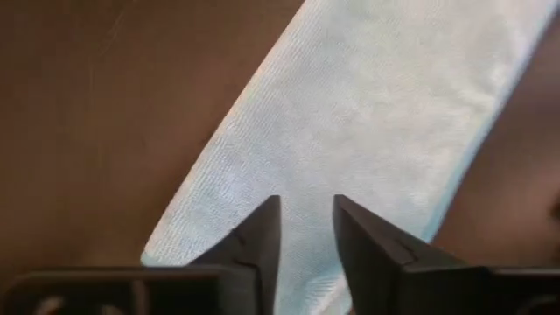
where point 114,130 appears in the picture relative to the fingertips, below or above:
Above.
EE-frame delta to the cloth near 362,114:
Right 4.2 cm, up 2.0 cm, forward 8.8 cm.
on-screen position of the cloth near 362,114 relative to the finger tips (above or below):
Above.
